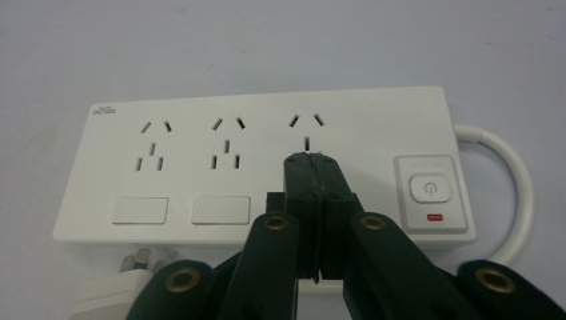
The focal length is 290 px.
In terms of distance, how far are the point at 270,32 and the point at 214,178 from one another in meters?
0.13

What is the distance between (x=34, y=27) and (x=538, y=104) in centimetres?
40.2

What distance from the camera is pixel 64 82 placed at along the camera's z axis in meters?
0.23

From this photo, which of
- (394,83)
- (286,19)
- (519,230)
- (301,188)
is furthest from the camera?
(286,19)

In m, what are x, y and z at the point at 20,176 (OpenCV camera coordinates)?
(-0.182, 0.012, 0.200)

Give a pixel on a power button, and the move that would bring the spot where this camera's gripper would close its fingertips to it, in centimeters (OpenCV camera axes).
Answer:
(427,188), offset (6.1, 0.7, 2.7)

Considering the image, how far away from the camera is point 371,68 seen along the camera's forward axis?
20.1 centimetres

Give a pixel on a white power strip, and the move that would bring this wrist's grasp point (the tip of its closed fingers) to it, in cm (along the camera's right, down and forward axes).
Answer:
[260, 174], offset (-2.0, 0.1, 4.1)

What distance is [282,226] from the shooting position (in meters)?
0.07

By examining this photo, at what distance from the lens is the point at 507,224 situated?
0.15 metres

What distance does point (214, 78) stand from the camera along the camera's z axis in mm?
214

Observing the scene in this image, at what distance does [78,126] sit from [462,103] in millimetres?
267

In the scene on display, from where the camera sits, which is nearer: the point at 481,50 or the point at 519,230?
the point at 519,230

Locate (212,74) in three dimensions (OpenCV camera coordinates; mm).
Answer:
(-52, -64, 215)

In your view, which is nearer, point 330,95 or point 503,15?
point 330,95

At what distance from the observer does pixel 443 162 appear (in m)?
0.14

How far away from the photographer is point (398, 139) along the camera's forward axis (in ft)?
0.50

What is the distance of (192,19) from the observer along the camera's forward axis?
9.41 inches

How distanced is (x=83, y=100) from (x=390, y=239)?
0.24 metres
